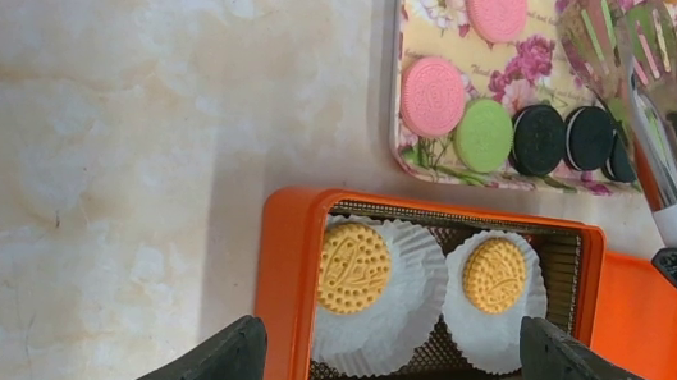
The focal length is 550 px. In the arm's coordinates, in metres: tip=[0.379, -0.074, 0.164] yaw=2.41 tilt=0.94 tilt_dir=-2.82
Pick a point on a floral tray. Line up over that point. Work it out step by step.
Floral tray: at (518, 73)
Going straight down, the gripper lands at: (221, 273)
Gap right in the image ≈ 0.193 m
Gap up in the image ≈ 0.119 m
Image right, in the arm's axes = (cos(yaw), sin(yaw)) = (cos(2.41), sin(2.41)) = (-0.744, 0.668)
Image up, in the arm's axes = (-sin(yaw), cos(yaw)) = (-0.668, -0.744)
Move = gap right · image right + gap up · image up = 0.193 · (-0.744, 0.668) + 0.119 · (-0.668, -0.744) = (-0.223, 0.040) m
Goal = tip + move = (0.379, -0.074) + (-0.223, 0.040) = (0.156, -0.034) m
Length of the move = √((-0.223)² + 0.040²) = 0.227 m
Already lined up (within 0.02 m)? 0.227 ≥ 0.02, so no
